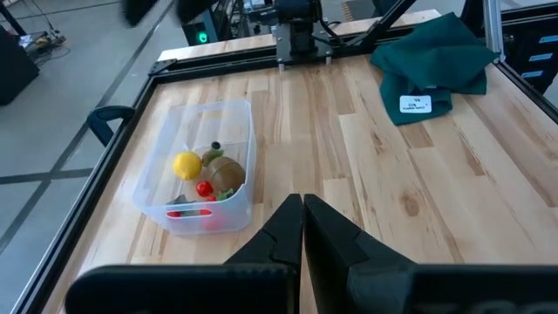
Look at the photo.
**If I pad the canvas so the yellow lemon ends up centred, which side needs the extra padding, left or right?**
Left

**Hooking the yellow lemon and towing it rightward across the picture would take it which way, toward the centre or away from the centre?**
Toward the centre

